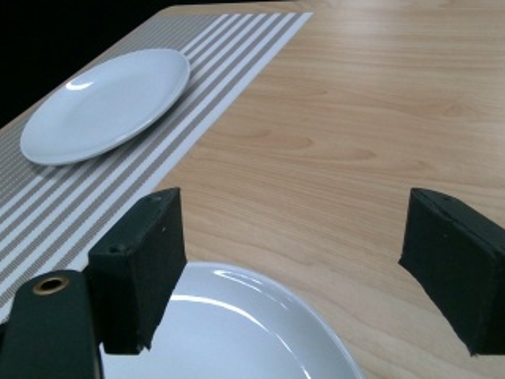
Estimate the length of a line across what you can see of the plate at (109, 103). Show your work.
Real span ~ 19.6 cm
Edge pixels: (24, 152), (186, 60)
Span in the image = sqrt((186 - 24)**2 + (152 - 60)**2) = 186 px
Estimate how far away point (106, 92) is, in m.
0.428
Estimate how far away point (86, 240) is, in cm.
26.7
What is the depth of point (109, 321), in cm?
6.9
